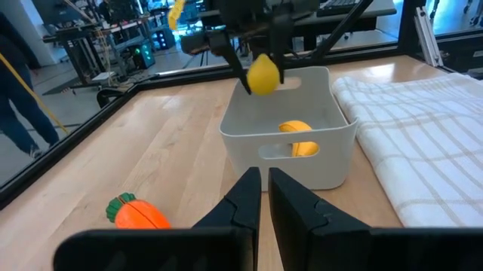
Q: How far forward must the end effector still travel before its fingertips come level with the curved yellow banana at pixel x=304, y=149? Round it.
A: 6 inches.
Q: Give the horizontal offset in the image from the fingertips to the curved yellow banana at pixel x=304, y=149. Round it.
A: Right 2 inches.
